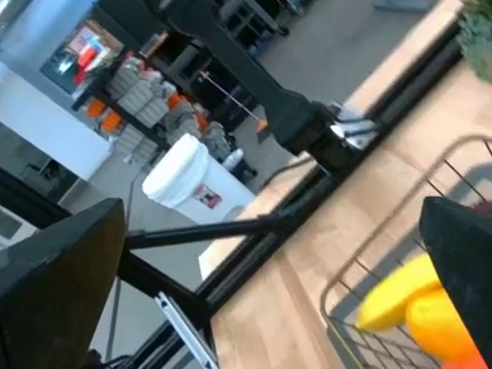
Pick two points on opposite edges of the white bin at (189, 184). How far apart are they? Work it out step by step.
Actual span: about 36.3 cm
Edges: (176, 209), (219, 165)
Apparent span = sqrt((219 - 176)^2 + (209 - 165)^2) = 62 px
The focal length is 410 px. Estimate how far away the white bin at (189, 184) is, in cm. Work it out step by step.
Distance = focal length * actual span / apparent span = 410 * 36.3 / 62 = 240.0 cm
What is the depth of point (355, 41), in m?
2.98
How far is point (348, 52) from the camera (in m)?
2.97
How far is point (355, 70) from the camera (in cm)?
270.6
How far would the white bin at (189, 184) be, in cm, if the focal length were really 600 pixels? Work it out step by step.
Distance = focal length * actual span / apparent span = 600 * 36.3 / 62 = 351.3 cm
